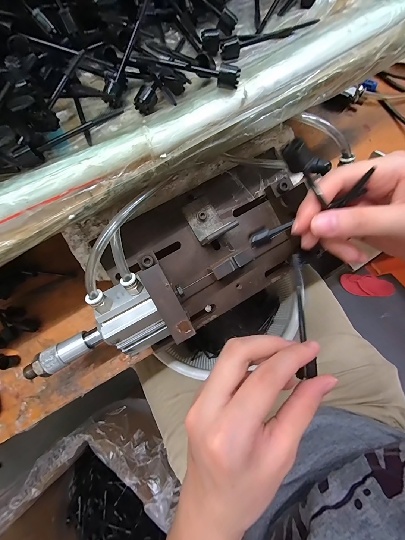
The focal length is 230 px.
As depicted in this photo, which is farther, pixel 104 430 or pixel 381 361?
pixel 104 430

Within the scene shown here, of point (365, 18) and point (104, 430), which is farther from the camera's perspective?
point (104, 430)

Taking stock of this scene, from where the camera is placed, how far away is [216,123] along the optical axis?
186mm

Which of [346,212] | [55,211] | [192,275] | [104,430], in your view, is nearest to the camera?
[346,212]

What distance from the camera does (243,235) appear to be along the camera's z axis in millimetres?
280

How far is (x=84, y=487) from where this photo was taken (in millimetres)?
658

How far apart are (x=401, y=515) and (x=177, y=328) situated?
217 mm

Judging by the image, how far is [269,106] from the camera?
0.655 feet

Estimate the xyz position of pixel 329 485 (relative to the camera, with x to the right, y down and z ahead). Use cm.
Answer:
(11.6, 19.8, 21.1)

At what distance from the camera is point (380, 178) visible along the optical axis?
152 mm

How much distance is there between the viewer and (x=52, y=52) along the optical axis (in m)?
0.189

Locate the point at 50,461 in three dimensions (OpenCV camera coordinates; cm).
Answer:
(-31.1, 39.2, 47.2)

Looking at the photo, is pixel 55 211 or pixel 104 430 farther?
pixel 104 430

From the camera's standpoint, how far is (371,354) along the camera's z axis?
1.390 feet

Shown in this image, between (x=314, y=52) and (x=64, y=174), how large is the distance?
0.230 meters

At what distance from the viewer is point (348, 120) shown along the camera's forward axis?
0.371 m

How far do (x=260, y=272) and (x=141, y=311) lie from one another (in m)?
0.153

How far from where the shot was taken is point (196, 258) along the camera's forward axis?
0.271 m

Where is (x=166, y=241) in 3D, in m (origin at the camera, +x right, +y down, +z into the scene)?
(-0.041, -0.033, 0.267)

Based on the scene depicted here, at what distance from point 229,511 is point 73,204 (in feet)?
0.730

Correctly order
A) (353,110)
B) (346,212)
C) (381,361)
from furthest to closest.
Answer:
1. (381,361)
2. (353,110)
3. (346,212)

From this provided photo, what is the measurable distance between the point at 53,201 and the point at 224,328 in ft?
1.345

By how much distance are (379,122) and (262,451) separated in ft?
1.595
